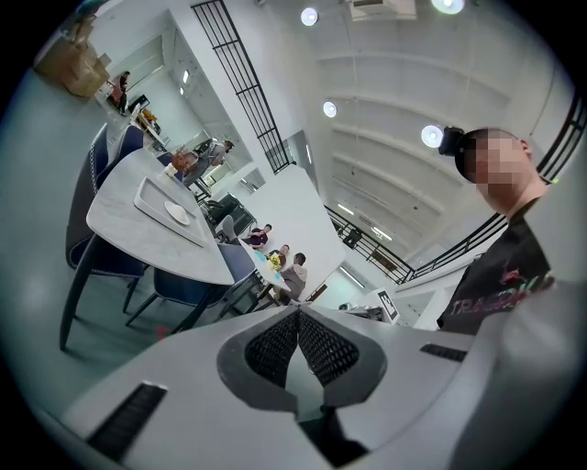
[request] Could you estimate how much farther the surface at <279, 198> is from the camera than the surface at <170, 226>? A rough figure will do.
[reply] Approximately 3.6 m.
[request] Of the two, the surface at <394, 177> and the surface at <333, 327>, which is closest to the camera?
[reply] I'd say the surface at <333, 327>.
[request] What depth would a depth sensor at the camera report for the surface at <206, 131>? A rough figure will do.
[reply] The surface at <206, 131> sits about 4.2 m away.
